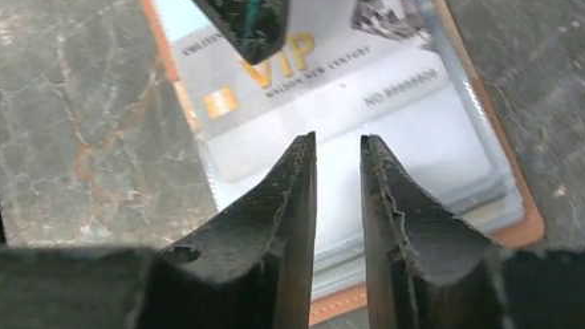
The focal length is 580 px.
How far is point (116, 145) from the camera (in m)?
0.226
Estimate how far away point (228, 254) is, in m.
0.075
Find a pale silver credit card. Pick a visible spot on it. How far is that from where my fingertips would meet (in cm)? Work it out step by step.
Where the fingertips would meet: at (337, 146), depth ≈ 15.0 cm
Pale silver credit card: at (356, 66), depth ≈ 19.2 cm
Ahead = object depth - fingertip depth = 19.2 - 15.0 = 4.2 cm
Right of the fingertips ≈ 0.6 cm
Down from the fingertips ≈ -2.2 cm
Distance = sqrt(ahead^2 + right^2 + down^2) = sqrt(4.2^2 + 0.6^2 + (-2.2)^2) = 4.8 cm
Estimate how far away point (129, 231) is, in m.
0.224
